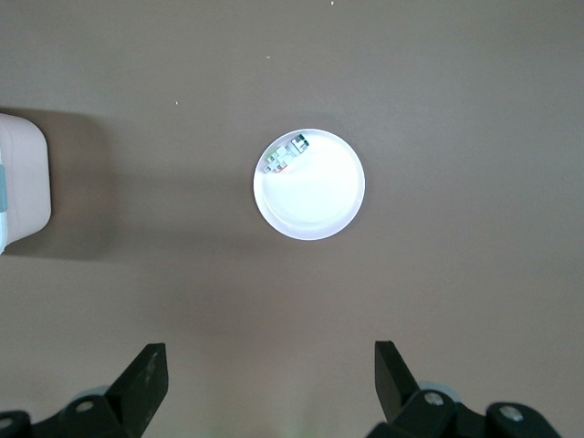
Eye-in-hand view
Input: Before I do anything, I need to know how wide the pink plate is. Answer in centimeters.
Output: I'd say 18.6 cm.
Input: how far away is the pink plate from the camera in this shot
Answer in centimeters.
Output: That's 60.6 cm.
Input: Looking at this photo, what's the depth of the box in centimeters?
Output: 52.6 cm from the camera.
